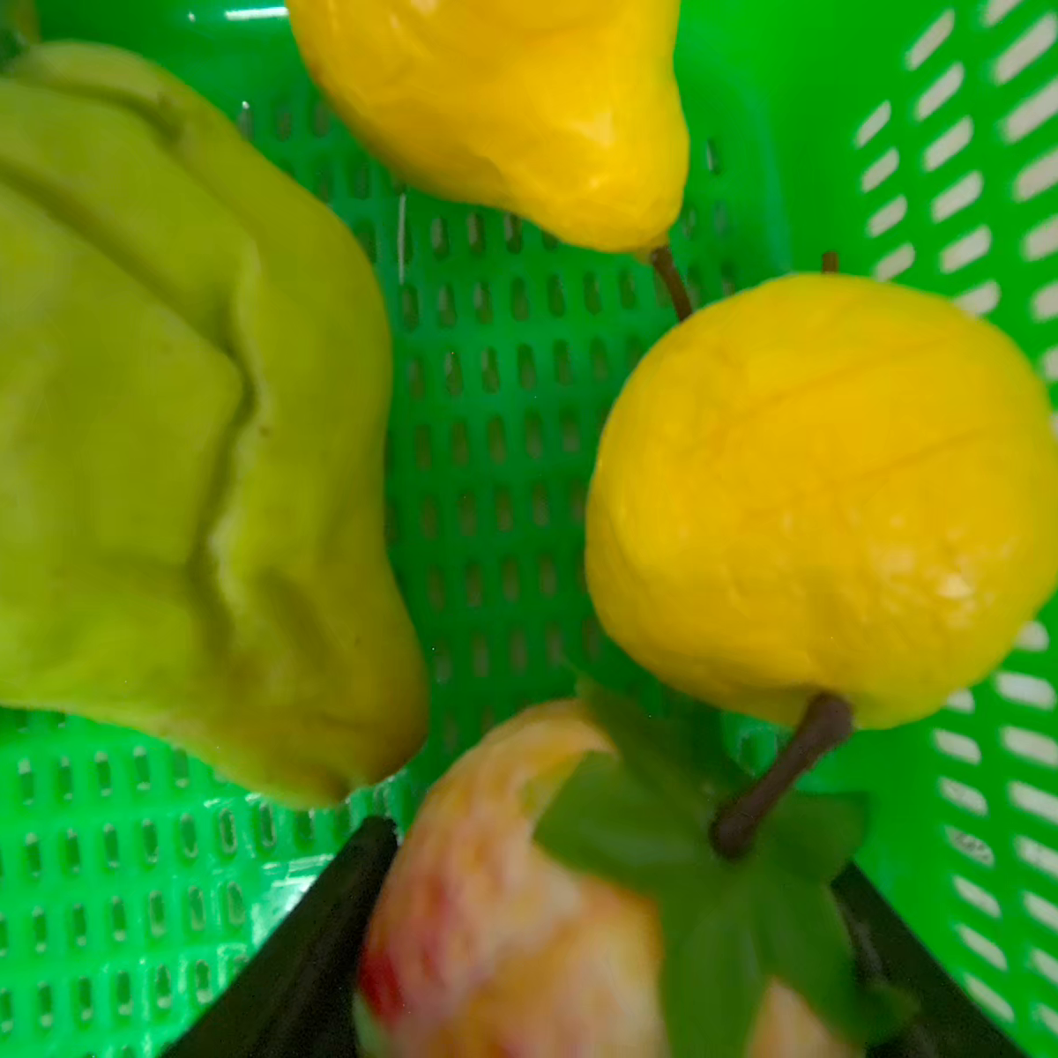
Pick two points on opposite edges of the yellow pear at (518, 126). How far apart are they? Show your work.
Real size: about 4.5 cm
Opposite edges: (349, 126), (686, 126)
Size in the image = 686 - 349 = 337 px
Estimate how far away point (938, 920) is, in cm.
9.9
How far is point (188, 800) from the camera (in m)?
0.10
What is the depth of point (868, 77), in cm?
9.4
